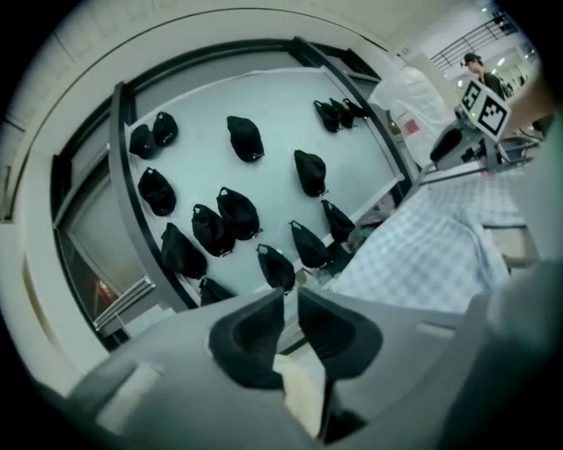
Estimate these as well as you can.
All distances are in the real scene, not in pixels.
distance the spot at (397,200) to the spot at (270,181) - 45.1 inches
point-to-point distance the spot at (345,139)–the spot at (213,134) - 32.1 inches
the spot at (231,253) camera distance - 22.3 inches
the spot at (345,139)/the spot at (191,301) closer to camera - the spot at (191,301)
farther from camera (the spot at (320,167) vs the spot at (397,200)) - the spot at (397,200)
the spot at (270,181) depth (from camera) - 24.9 inches
